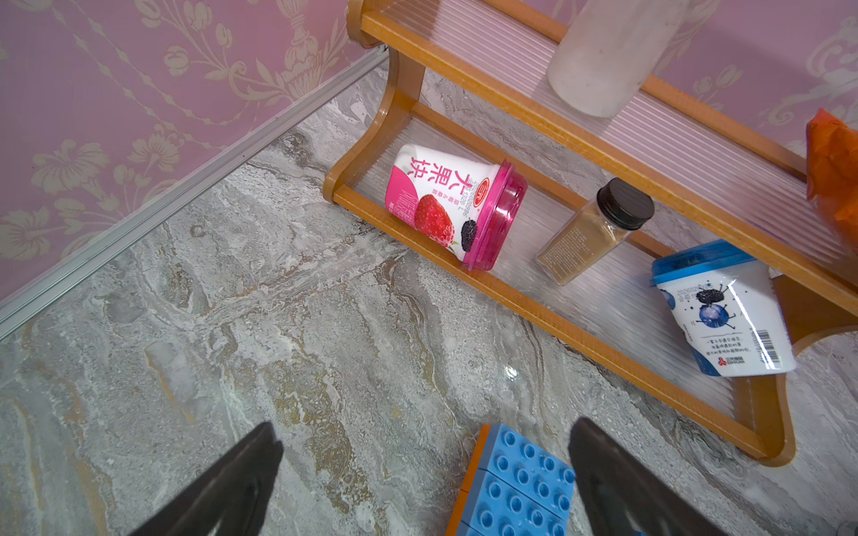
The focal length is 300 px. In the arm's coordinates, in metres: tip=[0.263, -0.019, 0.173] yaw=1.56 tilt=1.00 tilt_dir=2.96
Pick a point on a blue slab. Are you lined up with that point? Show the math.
Blue slab: at (514, 458)
Going straight down, the gripper lands at: (371, 439)
Offset right in the picture ≈ 0.097 m
Offset up in the picture ≈ -0.011 m
Picture right, in the arm's axes = (cos(yaw), sin(yaw)) = (cos(1.56), sin(1.56)) = (0.011, 1.000)
Picture up, in the arm's axes = (-sin(yaw), cos(yaw)) = (-1.000, 0.011)
Move = offset right × picture right + offset up × picture up = 0.097 × (0.011, 1.000) + (-0.011) × (-1.000, 0.011) = (0.012, 0.097) m
New position = tip + move = (0.263, -0.019) + (0.012, 0.097) = (0.275, 0.078) m
Distance to move = √(0.012² + 0.097²) = 0.098 m
Lined up (within 0.02 m)? 0.098 ≥ 0.02, so no
